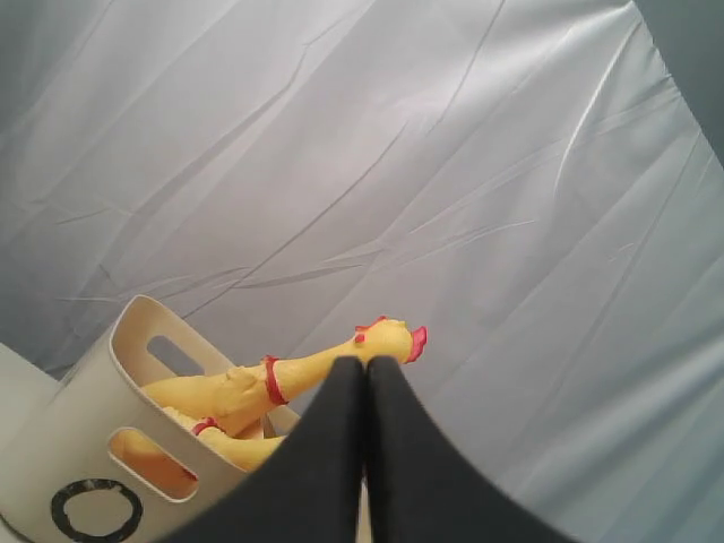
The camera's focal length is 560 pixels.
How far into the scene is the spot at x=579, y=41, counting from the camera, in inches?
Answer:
35.2 inches
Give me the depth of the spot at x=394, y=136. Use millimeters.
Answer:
839 millimeters
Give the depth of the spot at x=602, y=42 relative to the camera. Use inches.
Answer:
35.6 inches
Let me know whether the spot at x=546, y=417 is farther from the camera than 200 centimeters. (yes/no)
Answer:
no
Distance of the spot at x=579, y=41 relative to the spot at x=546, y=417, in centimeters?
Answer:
65.9 centimeters
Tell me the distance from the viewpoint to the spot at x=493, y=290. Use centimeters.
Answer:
95.0 centimeters
